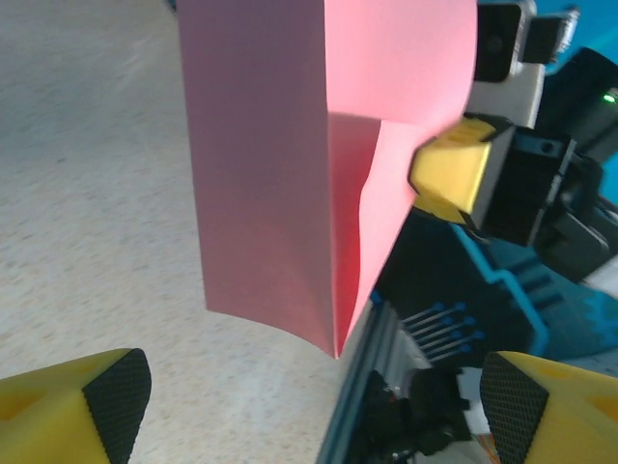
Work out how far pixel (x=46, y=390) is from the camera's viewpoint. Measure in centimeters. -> 7.0 cm
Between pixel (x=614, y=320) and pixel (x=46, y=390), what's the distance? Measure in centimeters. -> 86.9 cm
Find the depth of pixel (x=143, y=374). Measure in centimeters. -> 9.3 cm
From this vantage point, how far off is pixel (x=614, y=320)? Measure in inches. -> 26.7 in
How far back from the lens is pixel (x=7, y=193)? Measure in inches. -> 12.0 in
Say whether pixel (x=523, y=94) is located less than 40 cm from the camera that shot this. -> yes
